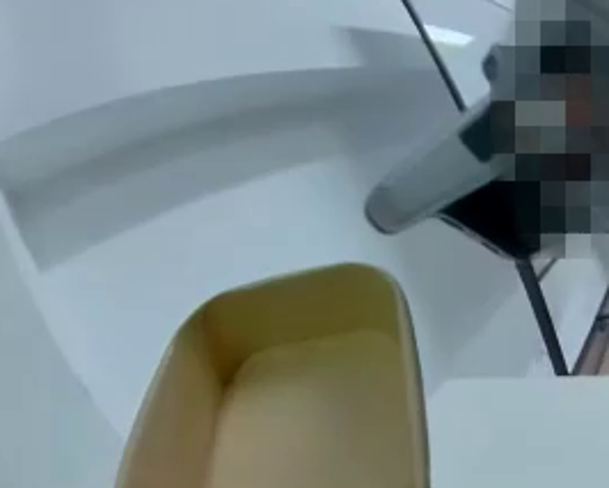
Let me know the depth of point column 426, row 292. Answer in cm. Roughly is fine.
92 cm
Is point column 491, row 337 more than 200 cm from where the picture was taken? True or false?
False
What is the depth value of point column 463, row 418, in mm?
484 mm
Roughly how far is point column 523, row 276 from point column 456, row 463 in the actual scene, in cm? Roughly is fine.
46 cm
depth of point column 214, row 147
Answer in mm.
761 mm
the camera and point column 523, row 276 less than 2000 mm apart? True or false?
True
